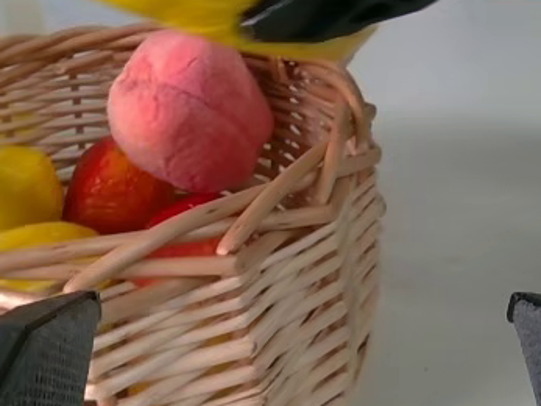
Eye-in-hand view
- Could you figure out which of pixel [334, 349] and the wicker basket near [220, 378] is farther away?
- Pixel [334, 349] lies farther out.
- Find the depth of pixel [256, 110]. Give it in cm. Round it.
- 24cm or so.
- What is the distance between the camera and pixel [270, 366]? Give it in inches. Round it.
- Its depth is about 6in.
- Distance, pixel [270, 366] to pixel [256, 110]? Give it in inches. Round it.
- Somewhere around 4in.
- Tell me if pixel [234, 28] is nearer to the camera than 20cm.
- Yes
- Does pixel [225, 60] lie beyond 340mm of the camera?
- No
